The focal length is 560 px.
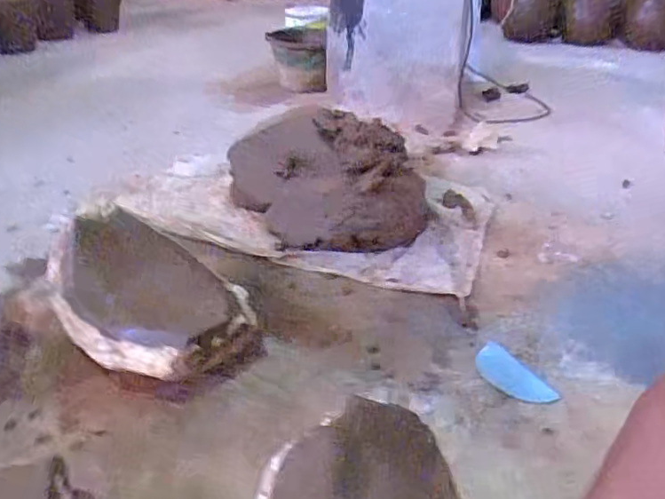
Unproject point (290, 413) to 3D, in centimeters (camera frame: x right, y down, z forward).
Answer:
(-5.0, 19.4, 66.7)

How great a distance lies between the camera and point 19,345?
2.292 ft

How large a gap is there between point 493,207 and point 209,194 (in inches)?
22.81

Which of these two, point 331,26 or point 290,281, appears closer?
point 290,281

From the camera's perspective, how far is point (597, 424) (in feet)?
2.110

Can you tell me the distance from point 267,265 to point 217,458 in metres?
0.375

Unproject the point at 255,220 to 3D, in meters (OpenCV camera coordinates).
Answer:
(-0.142, -0.053, 1.032)

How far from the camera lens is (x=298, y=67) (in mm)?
1857

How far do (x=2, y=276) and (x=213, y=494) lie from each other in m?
0.560

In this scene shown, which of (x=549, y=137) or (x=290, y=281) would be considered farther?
(x=549, y=137)

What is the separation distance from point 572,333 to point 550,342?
1.68 inches

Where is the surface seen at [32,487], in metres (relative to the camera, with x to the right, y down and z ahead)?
(-0.248, 0.197, 0.464)

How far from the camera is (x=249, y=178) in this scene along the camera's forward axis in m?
1.104

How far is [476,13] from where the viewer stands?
79.48 inches

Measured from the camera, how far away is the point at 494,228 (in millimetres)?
1051

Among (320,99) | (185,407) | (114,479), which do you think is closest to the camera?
(114,479)

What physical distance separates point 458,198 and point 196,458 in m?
0.730

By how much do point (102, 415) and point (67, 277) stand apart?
0.204m

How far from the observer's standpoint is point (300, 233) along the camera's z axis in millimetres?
956

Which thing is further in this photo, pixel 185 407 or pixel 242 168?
pixel 242 168

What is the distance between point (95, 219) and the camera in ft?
2.615

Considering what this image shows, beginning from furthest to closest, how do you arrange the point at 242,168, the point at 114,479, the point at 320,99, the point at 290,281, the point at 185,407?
the point at 320,99 → the point at 242,168 → the point at 290,281 → the point at 185,407 → the point at 114,479

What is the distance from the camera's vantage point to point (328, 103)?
5.682ft
